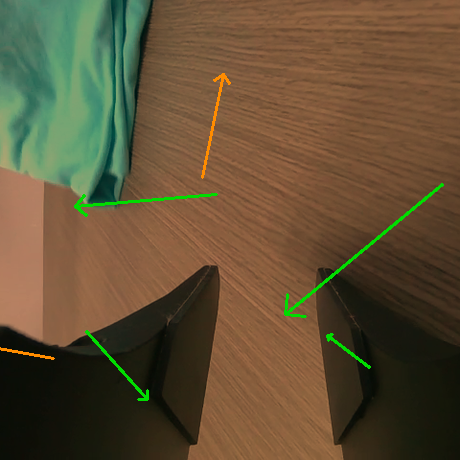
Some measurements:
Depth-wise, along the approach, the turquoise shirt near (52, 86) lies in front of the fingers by 20.7 cm.
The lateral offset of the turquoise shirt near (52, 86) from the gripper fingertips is 18.2 cm left.
